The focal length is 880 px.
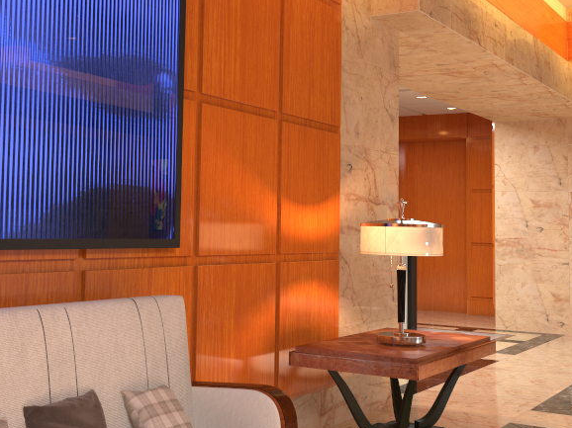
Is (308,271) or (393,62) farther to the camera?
(393,62)

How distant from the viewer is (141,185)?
379 centimetres

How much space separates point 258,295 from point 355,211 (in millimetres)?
1400

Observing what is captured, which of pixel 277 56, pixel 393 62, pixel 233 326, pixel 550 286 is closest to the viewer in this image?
pixel 233 326

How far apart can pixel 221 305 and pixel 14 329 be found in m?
1.66

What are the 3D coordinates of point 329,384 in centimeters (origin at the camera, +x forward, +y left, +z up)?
(554, -26, -105)

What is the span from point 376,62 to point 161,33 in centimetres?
264

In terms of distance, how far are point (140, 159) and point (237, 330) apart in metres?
1.21

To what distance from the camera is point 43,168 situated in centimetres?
328

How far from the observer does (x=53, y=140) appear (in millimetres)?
3325

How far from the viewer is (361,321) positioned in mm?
6014

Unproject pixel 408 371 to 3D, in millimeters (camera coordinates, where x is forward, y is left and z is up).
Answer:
(4407, -594, -766)

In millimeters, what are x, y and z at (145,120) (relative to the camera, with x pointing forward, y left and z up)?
(3817, 617, 413)

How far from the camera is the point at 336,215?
558 cm

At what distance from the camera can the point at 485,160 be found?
13366 millimetres

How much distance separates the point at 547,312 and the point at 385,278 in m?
5.90

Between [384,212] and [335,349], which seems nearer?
[335,349]

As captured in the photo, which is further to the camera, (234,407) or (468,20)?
(468,20)

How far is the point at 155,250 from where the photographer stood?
13.0 feet

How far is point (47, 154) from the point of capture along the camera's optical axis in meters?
3.30

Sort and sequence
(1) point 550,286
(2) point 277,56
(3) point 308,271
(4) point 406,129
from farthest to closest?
1. (4) point 406,129
2. (1) point 550,286
3. (3) point 308,271
4. (2) point 277,56

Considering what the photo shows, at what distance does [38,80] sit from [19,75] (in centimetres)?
10

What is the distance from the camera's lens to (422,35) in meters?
6.74
